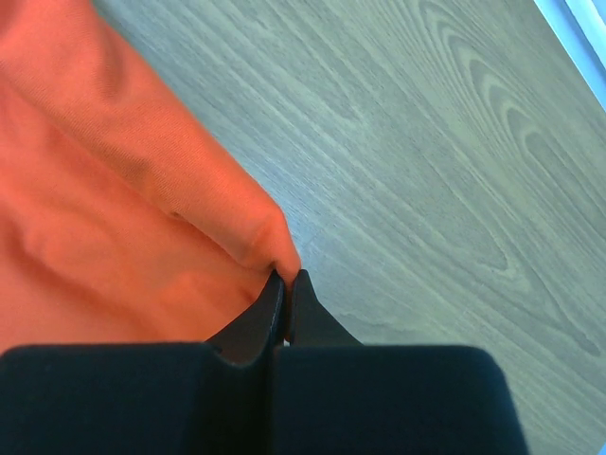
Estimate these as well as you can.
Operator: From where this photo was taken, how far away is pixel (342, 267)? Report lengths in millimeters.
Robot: 218 mm.
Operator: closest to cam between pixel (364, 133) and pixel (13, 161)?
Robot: Pixel (13, 161).
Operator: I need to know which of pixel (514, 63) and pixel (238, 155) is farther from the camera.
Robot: Pixel (514, 63).
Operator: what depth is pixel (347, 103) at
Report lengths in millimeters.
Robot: 206 mm.
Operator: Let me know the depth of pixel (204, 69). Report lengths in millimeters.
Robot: 180 mm.
